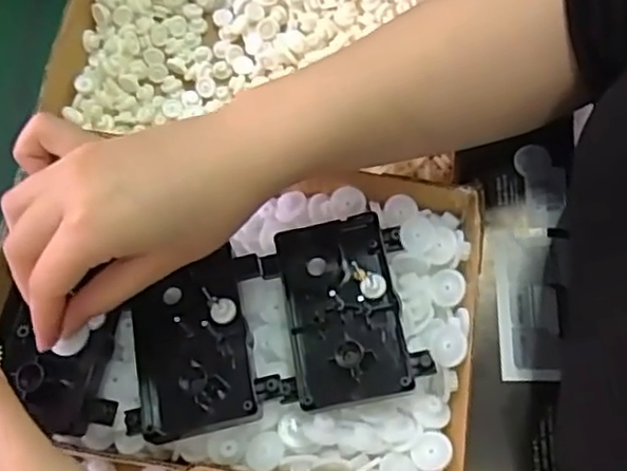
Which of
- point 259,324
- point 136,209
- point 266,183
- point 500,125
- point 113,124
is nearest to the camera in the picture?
point 136,209

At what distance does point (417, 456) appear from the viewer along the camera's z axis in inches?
13.76

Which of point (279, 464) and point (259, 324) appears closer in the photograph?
point (279, 464)

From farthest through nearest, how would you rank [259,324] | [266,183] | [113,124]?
[113,124]
[259,324]
[266,183]

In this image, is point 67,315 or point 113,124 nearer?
point 67,315

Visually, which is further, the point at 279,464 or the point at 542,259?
the point at 542,259

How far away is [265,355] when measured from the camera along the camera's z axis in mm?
382

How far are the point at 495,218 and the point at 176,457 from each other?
0.240 m

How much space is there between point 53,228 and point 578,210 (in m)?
0.309

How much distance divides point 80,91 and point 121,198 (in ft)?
0.570

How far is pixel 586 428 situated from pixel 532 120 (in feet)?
0.633

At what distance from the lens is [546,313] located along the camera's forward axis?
15.92 inches

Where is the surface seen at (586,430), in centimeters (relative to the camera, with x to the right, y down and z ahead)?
(16.7, 11.9, 41.1)

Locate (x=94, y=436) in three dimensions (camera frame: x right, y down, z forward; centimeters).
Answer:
(-11.6, 10.6, 35.5)

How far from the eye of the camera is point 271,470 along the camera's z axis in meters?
0.348

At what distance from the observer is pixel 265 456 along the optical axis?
0.351 metres

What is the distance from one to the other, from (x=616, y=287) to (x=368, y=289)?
16.8cm

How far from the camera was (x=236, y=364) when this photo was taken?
36.2 cm

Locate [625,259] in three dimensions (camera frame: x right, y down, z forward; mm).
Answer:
(196, 15, 423)

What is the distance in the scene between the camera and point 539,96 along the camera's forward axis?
344 millimetres

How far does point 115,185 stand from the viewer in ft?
0.947

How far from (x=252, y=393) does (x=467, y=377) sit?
11.3 centimetres

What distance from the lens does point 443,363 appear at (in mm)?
353
